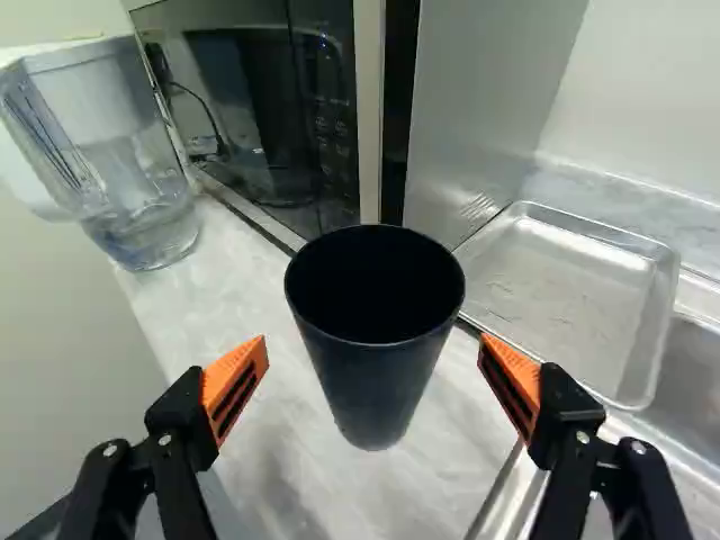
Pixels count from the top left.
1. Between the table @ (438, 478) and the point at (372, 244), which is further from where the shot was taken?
The table @ (438, 478).
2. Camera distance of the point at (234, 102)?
Approximately 0.276 metres.
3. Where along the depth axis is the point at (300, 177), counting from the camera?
Approximately 0.262 metres.
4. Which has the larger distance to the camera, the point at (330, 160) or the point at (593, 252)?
The point at (593, 252).
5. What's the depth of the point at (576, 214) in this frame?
Approximately 0.447 metres.
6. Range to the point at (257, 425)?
Approximately 0.229 metres.
